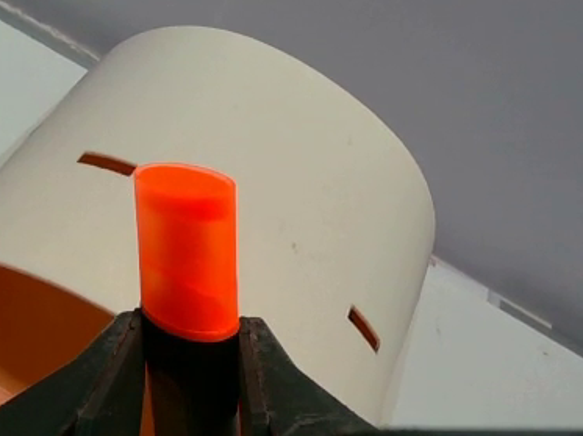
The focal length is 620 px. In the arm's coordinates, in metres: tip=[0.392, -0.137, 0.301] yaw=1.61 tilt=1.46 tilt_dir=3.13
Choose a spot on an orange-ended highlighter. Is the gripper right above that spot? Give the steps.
Orange-ended highlighter: at (186, 203)
Spot straight below the gripper: (192, 329)
Gap right in the image ~ -0.017 m
Gap up in the image ~ 0.007 m
Image right, in the arm's axes = (cos(yaw), sin(yaw)) = (cos(1.61), sin(1.61)) = (-0.039, 0.999)
Image up, in the arm's axes = (-sin(yaw), cos(yaw)) = (-0.999, -0.039)
Move = gap right * image right + gap up * image up = -0.017 * (-0.039, 0.999) + 0.007 * (-0.999, -0.039) = (-0.006, -0.017) m
New position = tip + move = (0.392, -0.137) + (-0.006, -0.017) = (0.386, -0.154) m
Distance to move = sqrt((-0.006)**2 + (-0.017)**2) = 0.018 m
Lined up (within 0.02 m)? 0.018 < 0.02, so yes
